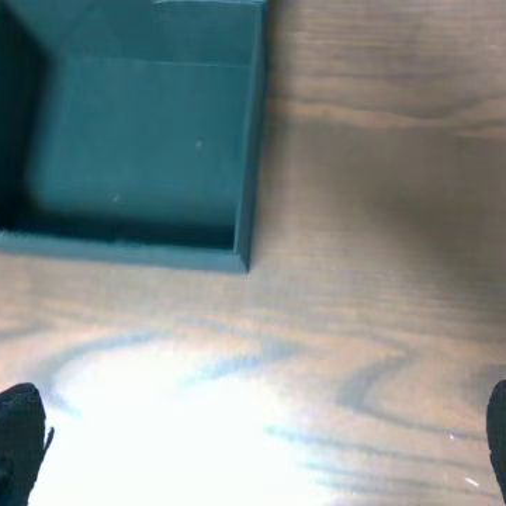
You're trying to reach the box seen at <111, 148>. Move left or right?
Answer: left
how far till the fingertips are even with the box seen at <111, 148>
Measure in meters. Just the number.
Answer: 0.31
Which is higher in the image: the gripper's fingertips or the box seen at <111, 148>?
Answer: the box seen at <111, 148>
